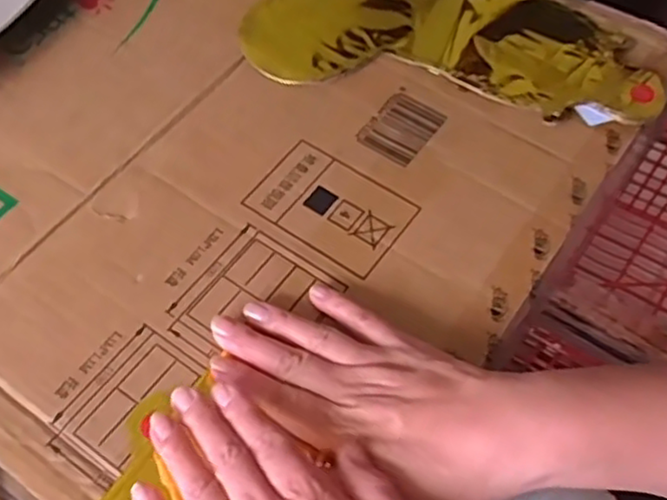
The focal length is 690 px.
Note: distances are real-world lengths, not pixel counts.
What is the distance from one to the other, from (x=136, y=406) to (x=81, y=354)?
0.144 ft

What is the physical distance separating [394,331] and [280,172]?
13.8 centimetres

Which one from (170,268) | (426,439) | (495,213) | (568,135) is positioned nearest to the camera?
(426,439)

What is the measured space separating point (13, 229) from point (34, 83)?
0.400 feet

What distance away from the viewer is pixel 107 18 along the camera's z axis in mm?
517

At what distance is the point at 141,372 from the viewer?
1.171ft

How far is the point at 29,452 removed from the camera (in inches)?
12.81

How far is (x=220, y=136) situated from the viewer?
455 millimetres

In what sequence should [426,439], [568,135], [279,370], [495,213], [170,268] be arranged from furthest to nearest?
[568,135] → [495,213] → [170,268] → [279,370] → [426,439]

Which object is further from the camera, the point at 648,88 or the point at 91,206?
the point at 648,88

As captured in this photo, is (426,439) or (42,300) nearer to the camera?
(426,439)

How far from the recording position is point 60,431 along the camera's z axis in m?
0.334

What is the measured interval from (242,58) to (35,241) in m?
0.197

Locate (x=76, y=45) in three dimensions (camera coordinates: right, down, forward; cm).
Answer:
(-18.5, -14.5, 49.3)

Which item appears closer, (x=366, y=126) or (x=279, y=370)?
(x=279, y=370)

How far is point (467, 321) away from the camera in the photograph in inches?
15.72

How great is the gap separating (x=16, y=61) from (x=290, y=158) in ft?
0.712

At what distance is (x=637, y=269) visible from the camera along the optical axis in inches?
37.23

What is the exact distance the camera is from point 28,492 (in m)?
0.314

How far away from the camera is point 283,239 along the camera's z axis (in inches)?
16.39

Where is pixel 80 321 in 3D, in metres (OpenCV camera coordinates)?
(-0.142, 0.040, 0.370)

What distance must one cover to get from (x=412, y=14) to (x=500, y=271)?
0.228 metres

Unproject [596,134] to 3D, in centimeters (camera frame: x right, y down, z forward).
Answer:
(17.3, -7.4, 49.9)
